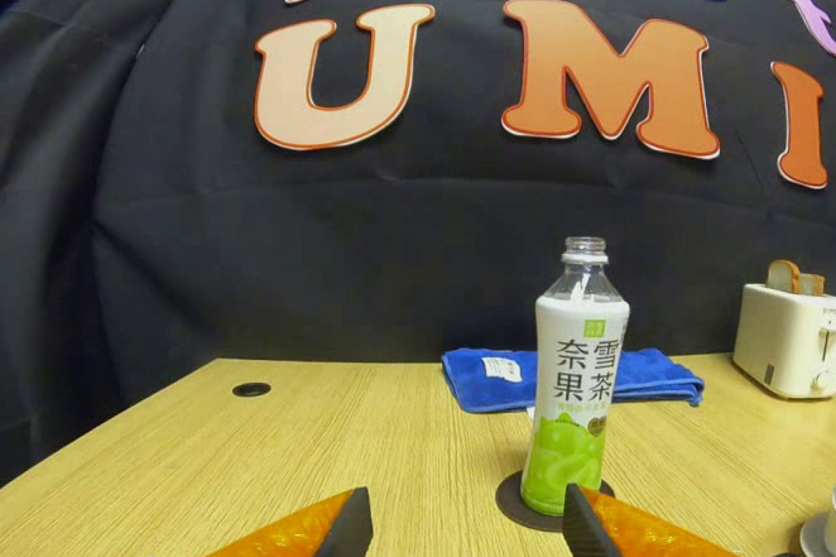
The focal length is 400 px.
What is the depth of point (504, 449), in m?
0.40
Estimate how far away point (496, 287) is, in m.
0.63
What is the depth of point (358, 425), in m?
0.45
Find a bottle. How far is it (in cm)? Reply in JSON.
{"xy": [584, 311], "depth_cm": 22.8}
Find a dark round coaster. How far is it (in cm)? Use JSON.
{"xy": [544, 522], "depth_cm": 27.8}
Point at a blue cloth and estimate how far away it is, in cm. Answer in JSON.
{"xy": [650, 380], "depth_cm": 51.5}
